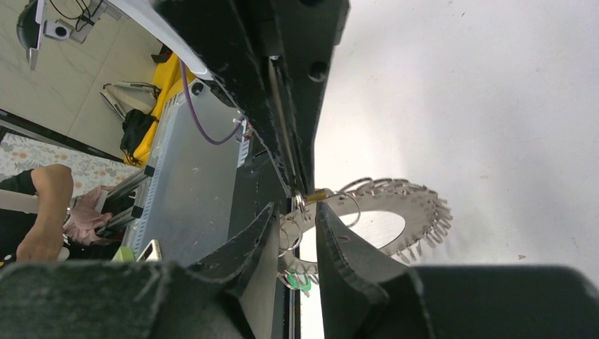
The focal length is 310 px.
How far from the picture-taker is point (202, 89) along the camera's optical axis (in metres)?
0.861

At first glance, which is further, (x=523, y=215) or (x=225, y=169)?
(x=225, y=169)

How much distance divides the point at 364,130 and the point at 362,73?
0.106 m

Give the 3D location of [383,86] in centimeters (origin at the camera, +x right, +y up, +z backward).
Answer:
(11.5, 11.8, -42.0)

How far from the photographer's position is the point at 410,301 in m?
0.033

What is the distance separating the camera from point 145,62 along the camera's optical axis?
2.845 metres

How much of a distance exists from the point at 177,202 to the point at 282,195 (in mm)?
328

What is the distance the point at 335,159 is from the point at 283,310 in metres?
0.206

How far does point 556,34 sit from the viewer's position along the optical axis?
0.299 meters

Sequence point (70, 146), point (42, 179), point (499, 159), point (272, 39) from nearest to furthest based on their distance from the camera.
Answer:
point (272, 39)
point (499, 159)
point (42, 179)
point (70, 146)

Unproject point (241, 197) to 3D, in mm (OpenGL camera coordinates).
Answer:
(-100, -44, -526)

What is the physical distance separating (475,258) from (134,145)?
99.97 inches

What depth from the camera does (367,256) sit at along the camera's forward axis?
0.268 ft

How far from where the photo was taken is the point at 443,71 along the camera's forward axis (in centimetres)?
36.6

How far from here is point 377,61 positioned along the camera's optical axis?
1.471 feet

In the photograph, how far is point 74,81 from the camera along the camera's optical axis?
2421 millimetres

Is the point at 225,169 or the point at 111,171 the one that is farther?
the point at 111,171
